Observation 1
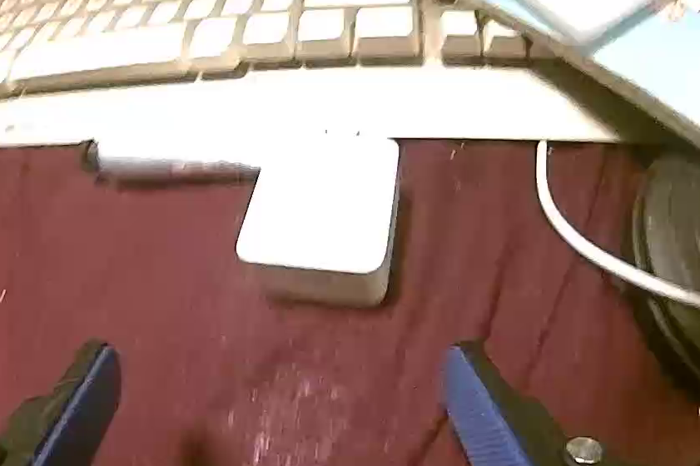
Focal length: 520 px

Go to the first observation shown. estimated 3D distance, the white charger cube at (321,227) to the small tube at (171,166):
74 millimetres.
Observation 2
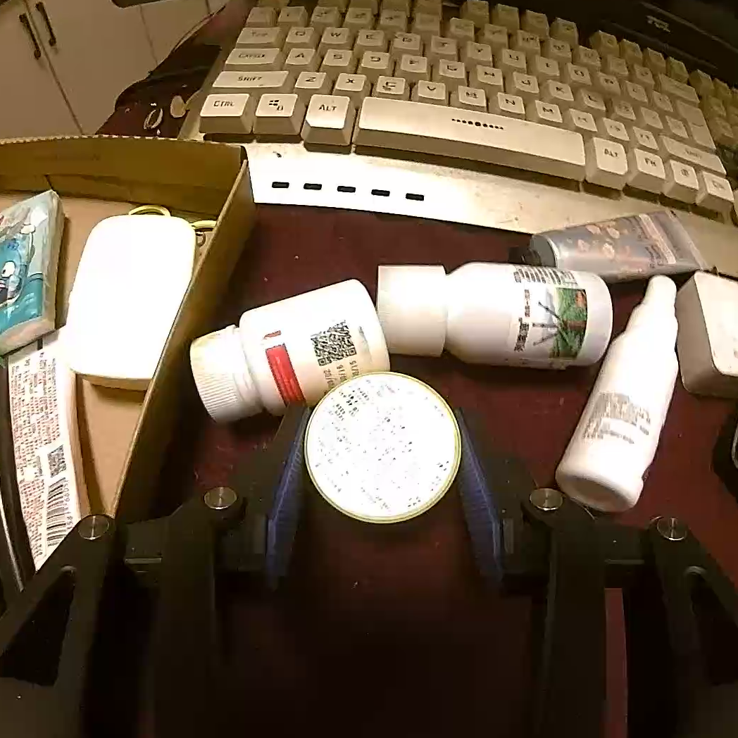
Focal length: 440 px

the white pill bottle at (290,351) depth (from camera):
116 millimetres.
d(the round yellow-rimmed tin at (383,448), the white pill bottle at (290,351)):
37 millimetres.
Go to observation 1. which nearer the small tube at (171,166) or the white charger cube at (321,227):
The white charger cube.
